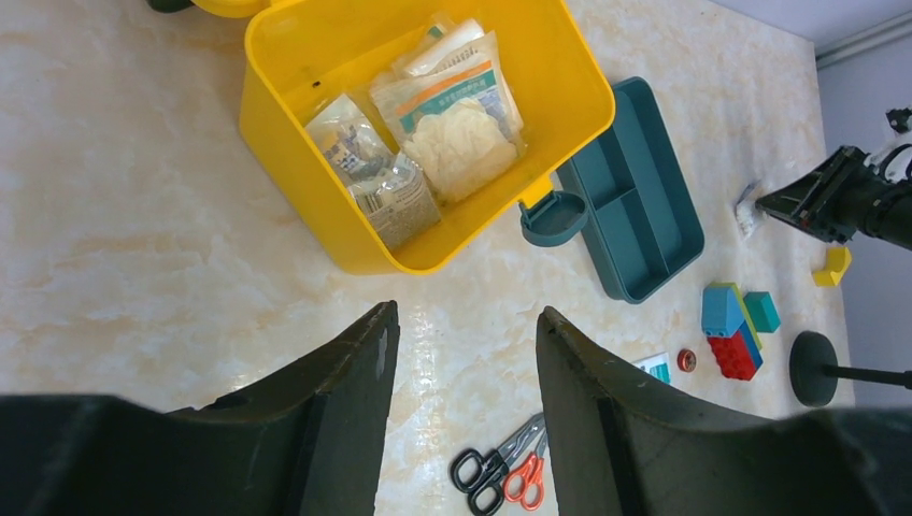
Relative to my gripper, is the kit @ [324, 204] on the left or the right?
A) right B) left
B
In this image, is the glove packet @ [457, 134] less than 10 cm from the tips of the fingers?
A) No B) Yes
A
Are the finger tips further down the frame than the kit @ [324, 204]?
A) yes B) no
A
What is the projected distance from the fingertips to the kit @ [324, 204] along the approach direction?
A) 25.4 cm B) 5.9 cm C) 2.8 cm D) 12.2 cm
D
